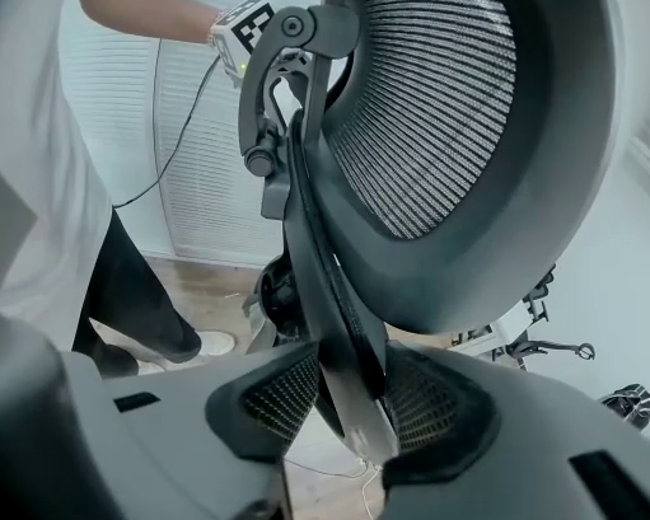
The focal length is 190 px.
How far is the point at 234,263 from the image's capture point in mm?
1250

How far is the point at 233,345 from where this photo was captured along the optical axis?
96.9 cm

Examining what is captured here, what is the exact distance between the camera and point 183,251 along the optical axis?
104.5 centimetres

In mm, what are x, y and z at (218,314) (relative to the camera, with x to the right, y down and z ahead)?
(-615, 314, 1047)

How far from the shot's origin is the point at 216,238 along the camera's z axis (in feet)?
3.518

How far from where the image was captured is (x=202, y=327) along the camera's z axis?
3.190 feet

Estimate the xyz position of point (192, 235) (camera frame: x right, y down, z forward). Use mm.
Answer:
(-743, -123, 992)

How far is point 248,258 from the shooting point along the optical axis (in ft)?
4.202

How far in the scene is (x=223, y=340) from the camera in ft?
3.154

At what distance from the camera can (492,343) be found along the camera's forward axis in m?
0.756

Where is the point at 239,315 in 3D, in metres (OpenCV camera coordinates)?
(-0.502, 0.327, 1.094)

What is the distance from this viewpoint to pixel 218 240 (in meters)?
1.091
